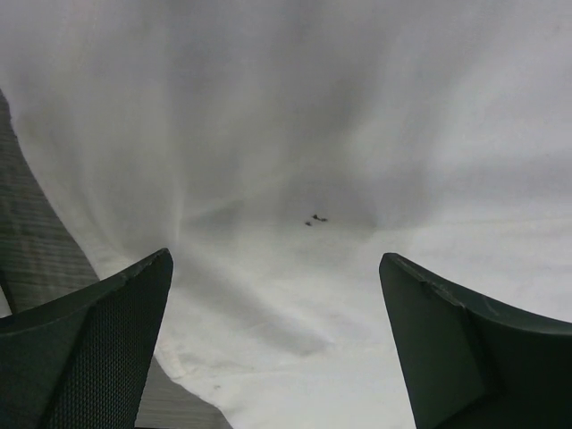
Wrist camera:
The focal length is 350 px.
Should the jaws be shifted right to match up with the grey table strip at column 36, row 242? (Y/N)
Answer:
N
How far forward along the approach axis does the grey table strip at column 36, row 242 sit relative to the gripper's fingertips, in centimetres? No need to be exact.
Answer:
1
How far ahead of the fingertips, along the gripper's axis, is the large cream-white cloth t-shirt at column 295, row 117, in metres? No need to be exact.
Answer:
0.03
